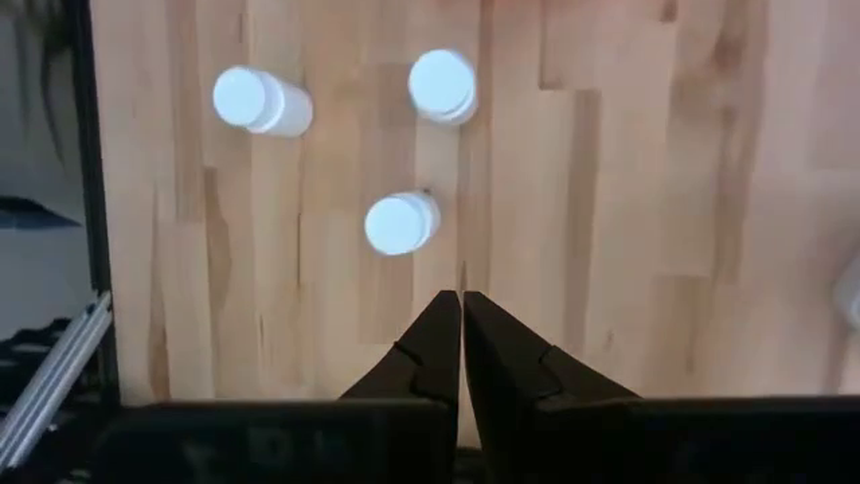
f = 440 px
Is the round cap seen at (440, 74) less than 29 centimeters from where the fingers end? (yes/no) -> yes
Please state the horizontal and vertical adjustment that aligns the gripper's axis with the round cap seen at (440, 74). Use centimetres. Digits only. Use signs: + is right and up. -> (-0.3, 5.7)
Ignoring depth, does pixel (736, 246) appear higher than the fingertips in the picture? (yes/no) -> yes
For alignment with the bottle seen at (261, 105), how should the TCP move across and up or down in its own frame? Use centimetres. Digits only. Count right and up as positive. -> (-11.2, 3.9)
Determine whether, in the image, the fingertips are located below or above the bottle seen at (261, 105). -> below
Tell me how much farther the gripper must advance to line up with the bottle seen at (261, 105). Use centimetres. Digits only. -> 18.4
